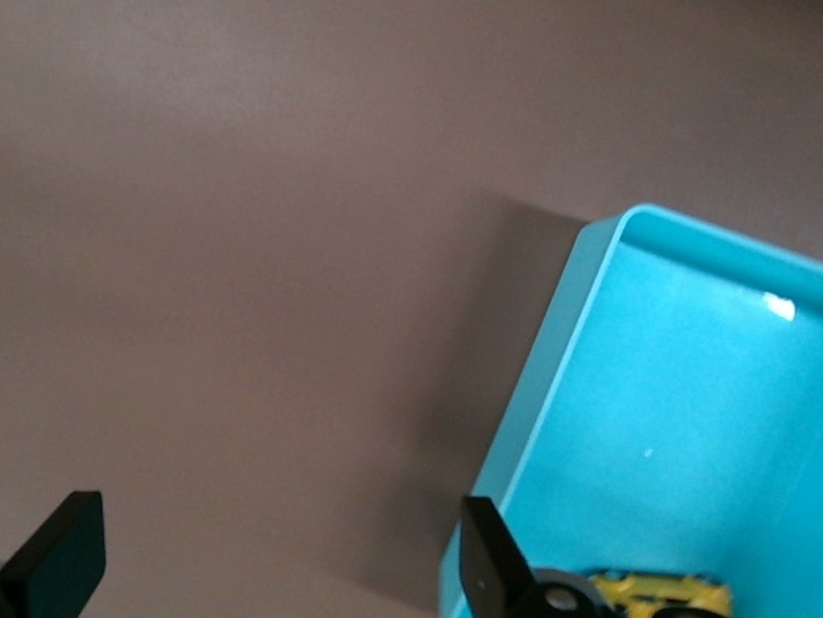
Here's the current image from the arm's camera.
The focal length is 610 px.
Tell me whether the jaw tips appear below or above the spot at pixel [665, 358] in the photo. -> Below
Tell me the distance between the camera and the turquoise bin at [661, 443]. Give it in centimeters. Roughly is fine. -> 46 cm
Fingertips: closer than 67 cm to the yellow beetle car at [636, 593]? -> Yep
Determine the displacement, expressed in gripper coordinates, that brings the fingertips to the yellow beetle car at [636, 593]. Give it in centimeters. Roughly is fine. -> Right by 25 cm, then down by 21 cm, then forward by 27 cm
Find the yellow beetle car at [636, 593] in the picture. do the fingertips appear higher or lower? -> Higher
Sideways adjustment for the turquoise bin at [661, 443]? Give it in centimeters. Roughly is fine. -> Right by 27 cm
